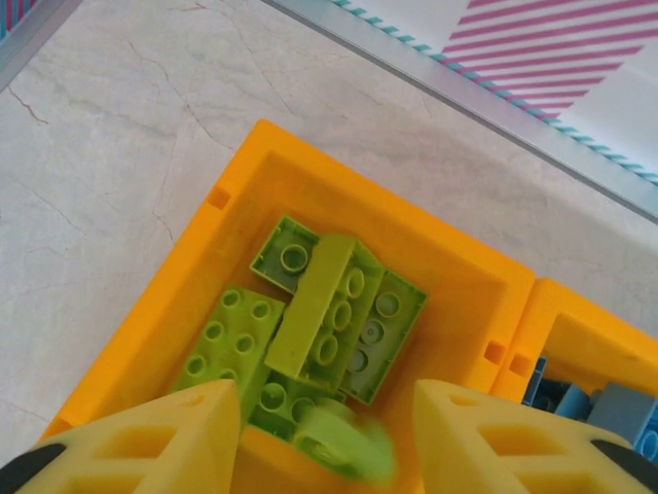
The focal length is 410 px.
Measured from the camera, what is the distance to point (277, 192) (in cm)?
18.0

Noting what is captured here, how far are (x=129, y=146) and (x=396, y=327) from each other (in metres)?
0.175

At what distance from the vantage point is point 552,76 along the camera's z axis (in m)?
0.241

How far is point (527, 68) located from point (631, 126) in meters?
0.072

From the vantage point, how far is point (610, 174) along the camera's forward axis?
26.8 centimetres

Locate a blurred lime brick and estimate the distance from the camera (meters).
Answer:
[344, 445], 0.170 meters

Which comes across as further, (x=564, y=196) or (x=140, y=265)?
(x=564, y=196)

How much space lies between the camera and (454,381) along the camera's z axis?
0.146 metres

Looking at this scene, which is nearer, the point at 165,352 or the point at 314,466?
the point at 165,352

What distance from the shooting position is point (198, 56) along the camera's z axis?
240 millimetres

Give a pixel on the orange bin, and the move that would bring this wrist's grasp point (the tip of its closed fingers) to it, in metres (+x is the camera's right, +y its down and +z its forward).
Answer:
(185, 298), offset (-0.051, -0.017, 0.054)

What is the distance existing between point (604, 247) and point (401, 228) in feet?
0.541

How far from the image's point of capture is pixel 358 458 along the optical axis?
16.7 cm

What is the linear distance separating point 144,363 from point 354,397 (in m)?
0.097

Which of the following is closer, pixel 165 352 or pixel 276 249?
pixel 165 352

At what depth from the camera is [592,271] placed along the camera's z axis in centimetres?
23.6

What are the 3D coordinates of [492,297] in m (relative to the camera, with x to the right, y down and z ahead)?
(0.063, 0.018, 0.149)

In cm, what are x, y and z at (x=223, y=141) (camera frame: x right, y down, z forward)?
(-5.7, -6.1, 23.0)

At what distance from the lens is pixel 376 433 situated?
0.583 ft
